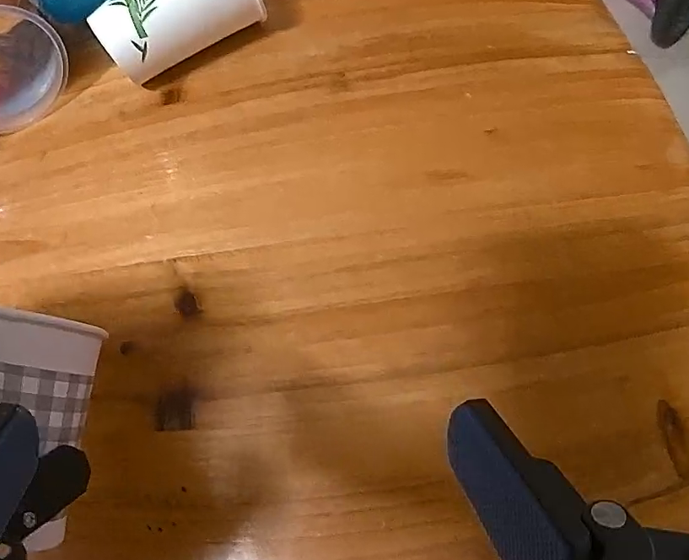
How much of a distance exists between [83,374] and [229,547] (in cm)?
9.0

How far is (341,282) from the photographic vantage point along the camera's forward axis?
0.222m

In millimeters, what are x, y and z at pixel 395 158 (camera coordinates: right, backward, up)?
(25, -243, 57)

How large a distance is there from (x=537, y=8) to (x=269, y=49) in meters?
0.169

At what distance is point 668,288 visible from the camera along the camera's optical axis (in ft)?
0.692

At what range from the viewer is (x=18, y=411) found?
0.091m

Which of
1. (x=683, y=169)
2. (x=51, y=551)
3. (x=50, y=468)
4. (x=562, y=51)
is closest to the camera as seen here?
(x=50, y=468)

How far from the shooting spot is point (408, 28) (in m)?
0.275

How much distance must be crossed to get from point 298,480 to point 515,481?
0.403 feet

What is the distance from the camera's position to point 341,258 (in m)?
0.226

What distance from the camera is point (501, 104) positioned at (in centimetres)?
25.1

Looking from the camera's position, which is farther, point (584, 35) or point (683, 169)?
point (584, 35)

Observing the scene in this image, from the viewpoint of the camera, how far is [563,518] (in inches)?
3.01

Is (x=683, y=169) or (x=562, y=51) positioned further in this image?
(x=562, y=51)

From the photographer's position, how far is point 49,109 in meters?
0.271

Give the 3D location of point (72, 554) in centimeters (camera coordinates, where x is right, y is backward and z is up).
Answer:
(-11.2, -18.2, -12.3)

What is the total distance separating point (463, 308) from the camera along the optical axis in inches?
8.46

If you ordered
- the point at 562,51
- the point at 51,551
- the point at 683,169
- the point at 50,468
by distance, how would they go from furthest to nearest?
the point at 562,51 > the point at 683,169 > the point at 51,551 > the point at 50,468

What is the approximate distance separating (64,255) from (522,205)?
224 mm

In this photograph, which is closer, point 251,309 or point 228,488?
point 228,488

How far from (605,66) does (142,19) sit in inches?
10.19

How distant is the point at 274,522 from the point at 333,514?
2.3 cm

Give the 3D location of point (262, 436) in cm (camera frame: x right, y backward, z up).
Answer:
(-3.1, -20.0, -6.3)
